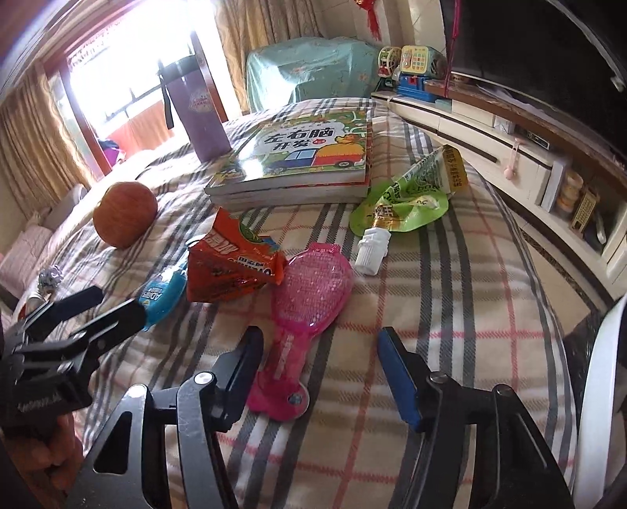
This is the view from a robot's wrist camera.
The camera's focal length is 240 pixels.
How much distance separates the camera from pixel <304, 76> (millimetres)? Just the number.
1147
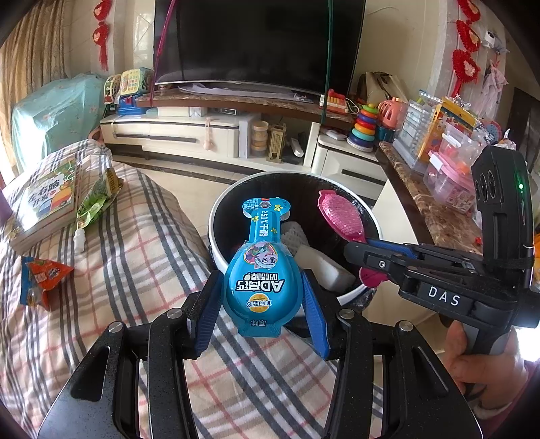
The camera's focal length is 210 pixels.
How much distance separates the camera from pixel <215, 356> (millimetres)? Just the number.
142
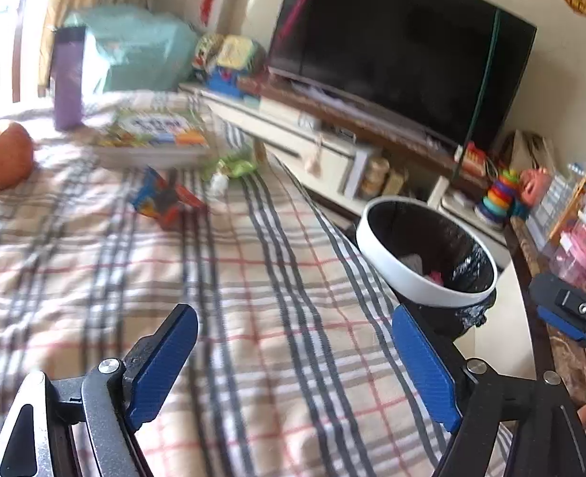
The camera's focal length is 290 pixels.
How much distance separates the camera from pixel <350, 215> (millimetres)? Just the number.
1316
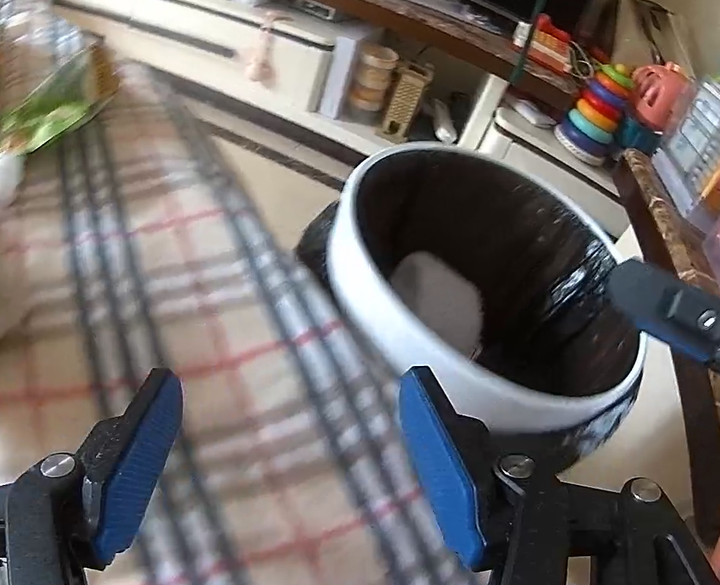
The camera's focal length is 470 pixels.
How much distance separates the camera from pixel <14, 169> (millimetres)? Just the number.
185
